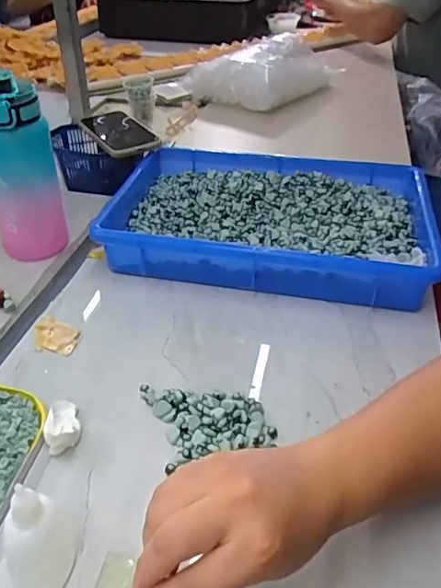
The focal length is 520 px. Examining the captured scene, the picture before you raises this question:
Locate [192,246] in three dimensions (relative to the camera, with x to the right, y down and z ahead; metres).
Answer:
(-0.029, -0.051, 0.544)

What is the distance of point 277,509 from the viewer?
0.899 ft

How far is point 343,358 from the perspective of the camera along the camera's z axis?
1.661ft

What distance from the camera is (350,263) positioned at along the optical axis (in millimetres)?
521

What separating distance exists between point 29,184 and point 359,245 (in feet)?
1.208

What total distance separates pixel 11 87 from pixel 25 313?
233 millimetres

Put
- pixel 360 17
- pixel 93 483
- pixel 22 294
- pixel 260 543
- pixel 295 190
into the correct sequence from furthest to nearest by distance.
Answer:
1. pixel 360 17
2. pixel 295 190
3. pixel 22 294
4. pixel 93 483
5. pixel 260 543

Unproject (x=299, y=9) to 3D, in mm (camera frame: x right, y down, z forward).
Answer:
(282, -1009, 1785)

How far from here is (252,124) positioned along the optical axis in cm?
102.2

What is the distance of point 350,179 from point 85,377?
0.436 metres

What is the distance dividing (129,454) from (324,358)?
0.202m

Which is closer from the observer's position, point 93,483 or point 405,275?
point 93,483

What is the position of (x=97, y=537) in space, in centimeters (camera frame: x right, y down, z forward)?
(-8.4, 16.5, 36.5)

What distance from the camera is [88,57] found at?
1.355 m

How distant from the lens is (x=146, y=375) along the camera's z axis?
1.570 ft

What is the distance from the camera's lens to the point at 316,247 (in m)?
0.579

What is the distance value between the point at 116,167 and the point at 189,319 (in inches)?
12.53

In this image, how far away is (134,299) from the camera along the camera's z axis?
0.567 m

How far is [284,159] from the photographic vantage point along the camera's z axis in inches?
28.01

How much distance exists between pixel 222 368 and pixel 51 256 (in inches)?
10.96

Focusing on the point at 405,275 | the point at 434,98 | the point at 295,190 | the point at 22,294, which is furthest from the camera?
the point at 434,98

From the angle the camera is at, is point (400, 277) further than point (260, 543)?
Yes

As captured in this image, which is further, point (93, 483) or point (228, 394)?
point (228, 394)
